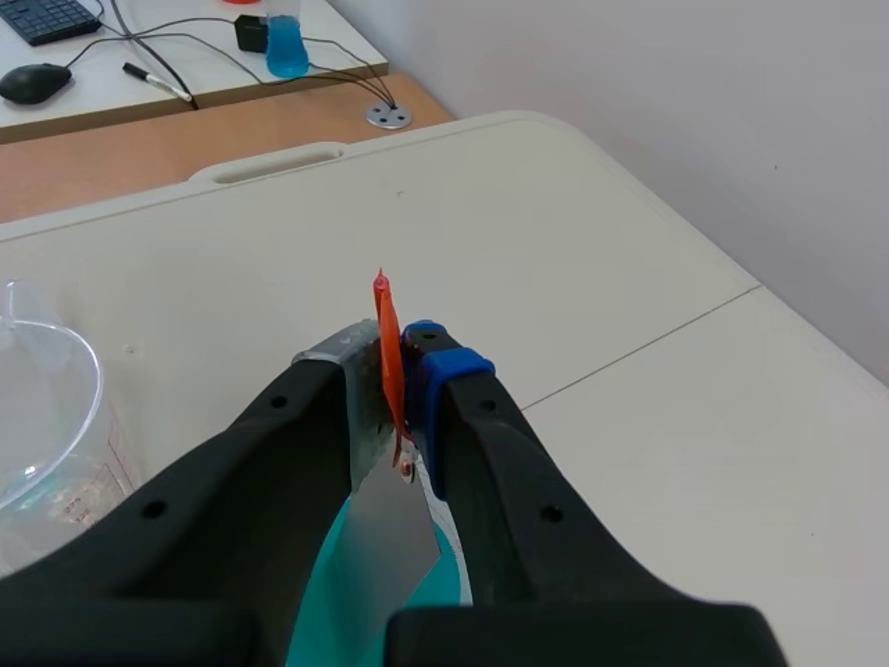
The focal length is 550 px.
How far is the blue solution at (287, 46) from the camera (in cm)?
86.2
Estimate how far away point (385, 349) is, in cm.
11.4
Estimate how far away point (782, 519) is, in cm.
29.3
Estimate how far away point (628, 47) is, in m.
0.584
